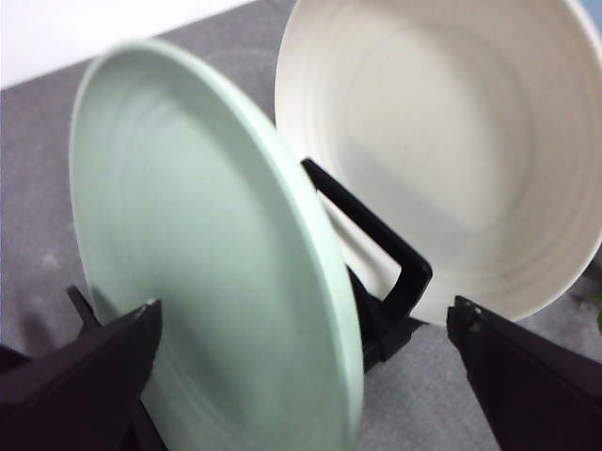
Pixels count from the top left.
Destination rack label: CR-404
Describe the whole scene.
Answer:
A pale green dish and a white dish stand tilted on edge, with a black rack-like piece between them. They are over a grey surface, and dark gripper fingers show at the left and right edges of the view.
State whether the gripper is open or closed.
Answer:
The gripper is open, with its fingers spread apart.
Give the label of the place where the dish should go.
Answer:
The dish should go to the rack labelled CR-404.
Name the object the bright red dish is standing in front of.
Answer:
The front dish is pale green, not red.
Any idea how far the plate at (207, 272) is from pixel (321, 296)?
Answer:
8.8 cm
